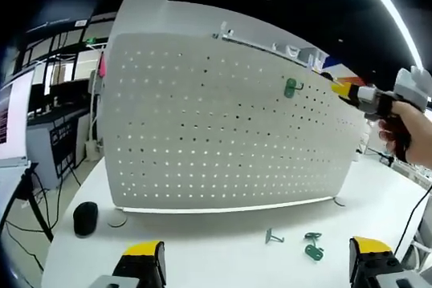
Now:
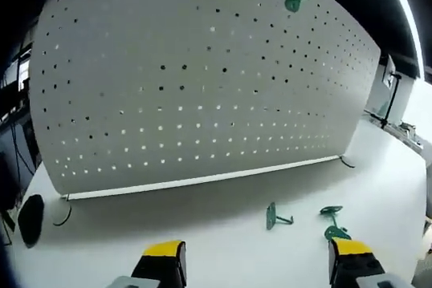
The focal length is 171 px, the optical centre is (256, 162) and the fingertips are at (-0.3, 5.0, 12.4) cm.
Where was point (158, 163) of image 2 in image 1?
[187, 196]
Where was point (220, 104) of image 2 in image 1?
[230, 164]
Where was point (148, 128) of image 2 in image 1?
[184, 175]
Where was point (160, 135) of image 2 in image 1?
[190, 180]
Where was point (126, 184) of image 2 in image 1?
[164, 207]
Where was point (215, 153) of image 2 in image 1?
[226, 194]
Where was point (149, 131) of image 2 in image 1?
[184, 177]
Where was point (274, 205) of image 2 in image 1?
[271, 230]
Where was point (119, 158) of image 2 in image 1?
[160, 190]
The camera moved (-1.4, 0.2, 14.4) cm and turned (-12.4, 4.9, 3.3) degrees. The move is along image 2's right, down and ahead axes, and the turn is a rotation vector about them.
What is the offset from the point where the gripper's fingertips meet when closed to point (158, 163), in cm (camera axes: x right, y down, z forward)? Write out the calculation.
Same point in image 1: (187, 196)
Lens distortion: too large to triangulate
Depth ~ 21.4 cm
Right of the camera ~ -13.9 cm
Down from the camera ~ 0.1 cm
From the fingertips = (right, down, depth) - fingertips = (-13.9, 0.1, 21.4) - (-0.3, 5.0, 12.4) = (-13.6, -4.9, 9.0) cm
Would the fingertips close on that exact spot? no
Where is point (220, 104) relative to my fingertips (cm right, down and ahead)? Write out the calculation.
Same point in image 1: (230, 164)
Lens distortion: too large to triangulate
Depth ~ 21.5 cm
Right of the camera ~ -4.8 cm
Down from the camera ~ -7.7 cm
From the fingertips = (right, down, depth) - fingertips = (-4.8, -7.7, 21.5) - (-0.3, 5.0, 12.4) = (-4.5, -12.7, 9.1) cm
Would the fingertips close on that exact spot? no
